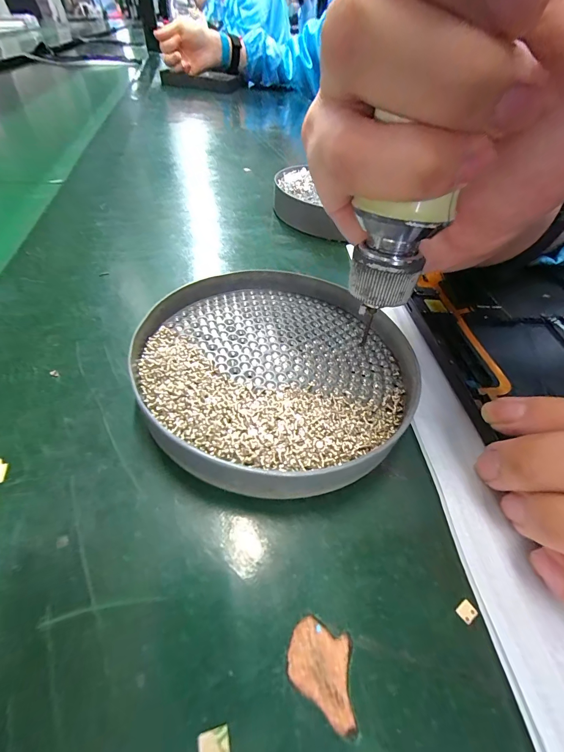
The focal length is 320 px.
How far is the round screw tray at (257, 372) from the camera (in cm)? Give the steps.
Opposite edges: (129, 377), (421, 377)
Real size ~ 12.8 cm
Size in the image = 421 - 129 = 292 px
Depth = focal length * real size / size in the image = 320 * 12.8 / 292 = 14.0 cm
